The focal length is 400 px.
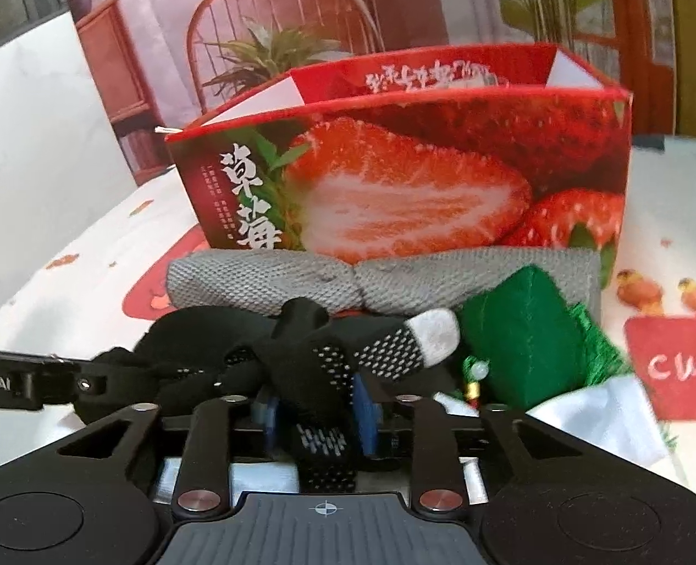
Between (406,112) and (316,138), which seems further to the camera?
(316,138)

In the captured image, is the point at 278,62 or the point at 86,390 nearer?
the point at 86,390

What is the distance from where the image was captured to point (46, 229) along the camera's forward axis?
99.9 centimetres

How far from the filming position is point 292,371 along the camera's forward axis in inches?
5.15

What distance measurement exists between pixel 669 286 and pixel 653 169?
21.1 centimetres

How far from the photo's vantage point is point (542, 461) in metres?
0.06

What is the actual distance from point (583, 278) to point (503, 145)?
8.1 cm

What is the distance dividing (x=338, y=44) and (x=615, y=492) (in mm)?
712

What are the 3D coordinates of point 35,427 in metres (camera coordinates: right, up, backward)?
(-0.229, -0.109, -0.226)

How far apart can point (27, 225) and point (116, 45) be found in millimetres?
619

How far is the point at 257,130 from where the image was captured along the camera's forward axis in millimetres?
238

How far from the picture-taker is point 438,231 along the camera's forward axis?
0.803 feet

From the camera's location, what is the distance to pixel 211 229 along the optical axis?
30.8 centimetres

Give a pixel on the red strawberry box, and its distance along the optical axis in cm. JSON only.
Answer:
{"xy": [423, 180], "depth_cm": 22.6}

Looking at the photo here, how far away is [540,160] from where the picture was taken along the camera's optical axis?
19.5 centimetres

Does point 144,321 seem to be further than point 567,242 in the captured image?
Yes

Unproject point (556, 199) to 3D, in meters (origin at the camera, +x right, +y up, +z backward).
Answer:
(0.116, 0.046, -0.205)

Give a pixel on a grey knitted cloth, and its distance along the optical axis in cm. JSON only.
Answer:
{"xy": [286, 282], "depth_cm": 26.2}

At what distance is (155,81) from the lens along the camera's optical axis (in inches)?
29.88
